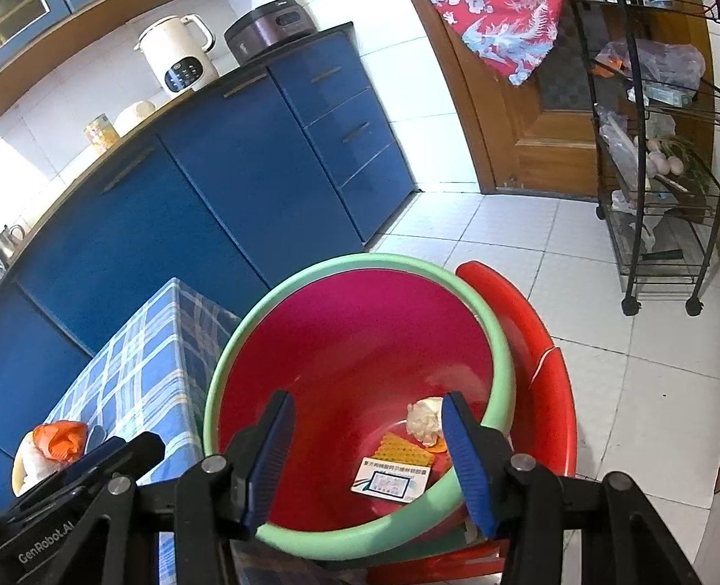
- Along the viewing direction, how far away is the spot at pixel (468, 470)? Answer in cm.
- It's 8.1 cm away.
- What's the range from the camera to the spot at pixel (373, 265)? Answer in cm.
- 30.4 cm.
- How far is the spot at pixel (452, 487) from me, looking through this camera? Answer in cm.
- Estimated at 14.2 cm.
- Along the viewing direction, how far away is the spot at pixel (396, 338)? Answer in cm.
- About 35.3 cm from the camera.
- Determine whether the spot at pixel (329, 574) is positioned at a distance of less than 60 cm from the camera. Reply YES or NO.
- YES
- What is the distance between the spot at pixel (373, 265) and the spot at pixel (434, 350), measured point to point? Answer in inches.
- Straight line: 4.4 in.
